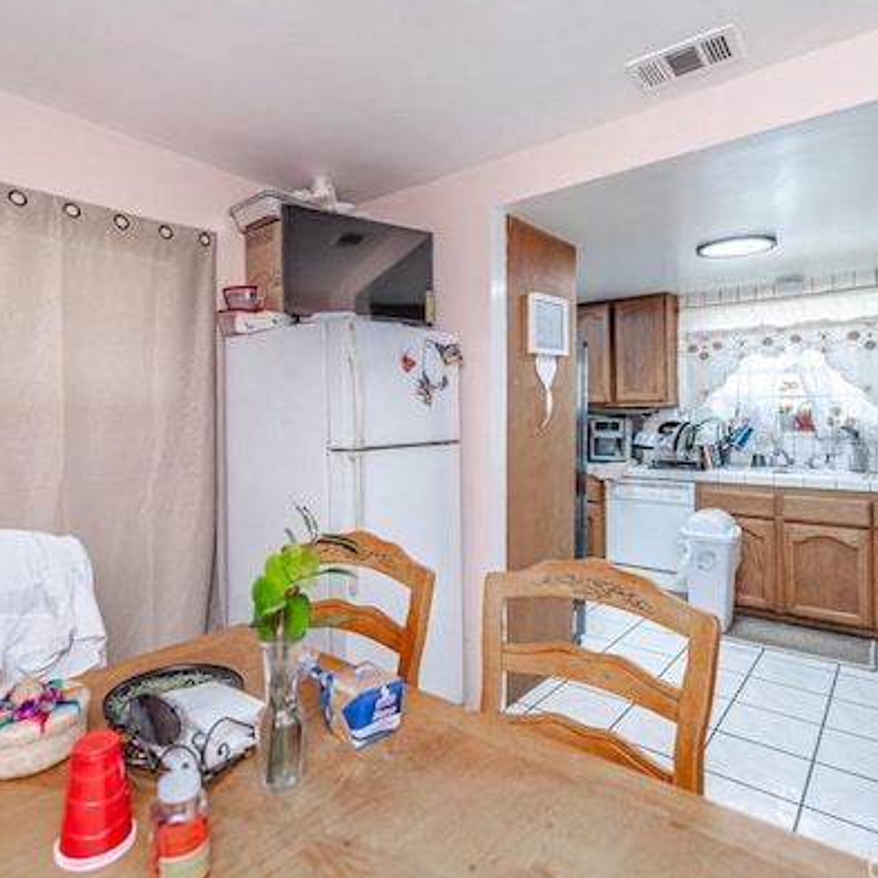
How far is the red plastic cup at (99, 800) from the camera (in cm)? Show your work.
Endpoints: (108, 728), (84, 871)
Real size ≈ 18.6 cm
Size in pixels = √((108 − 84)² + (871 − 728)²) = 145 px
Focal length ≈ 580 px
Distance from the camera = focal length × real size / size in pixels = 580 × 18.6 / 145 = 74.4 cm
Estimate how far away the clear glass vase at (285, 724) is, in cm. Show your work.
Endpoints: (283, 640), (282, 790)
Real size ≈ 22.5 cm
Size in pixels = √((283 − 282)² + (790 − 640)²) = 150 px
Distance from the camera = focal length × real size / size in pixels = 580 × 22.5 / 150 = 87.0 cm
